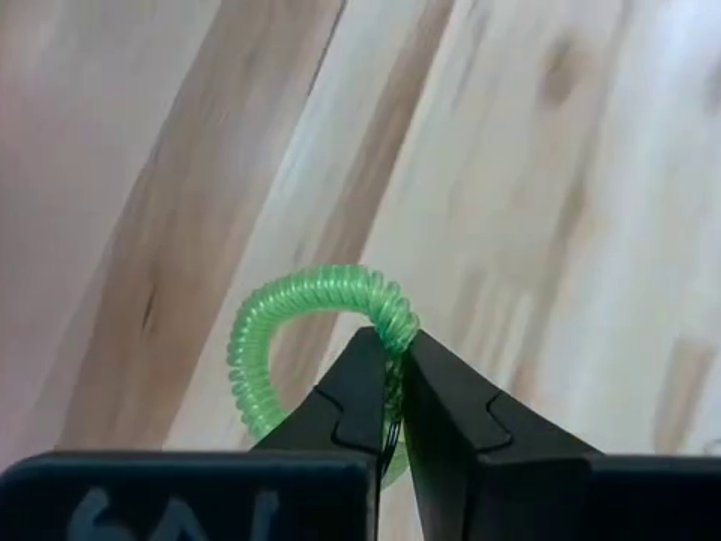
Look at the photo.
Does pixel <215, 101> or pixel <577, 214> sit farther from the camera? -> pixel <577, 214>
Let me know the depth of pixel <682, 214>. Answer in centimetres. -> 26.0 cm
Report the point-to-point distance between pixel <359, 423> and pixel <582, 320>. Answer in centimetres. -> 19.8 cm
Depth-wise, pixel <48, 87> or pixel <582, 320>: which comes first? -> pixel <48, 87>
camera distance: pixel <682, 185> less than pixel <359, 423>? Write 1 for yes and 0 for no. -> 0
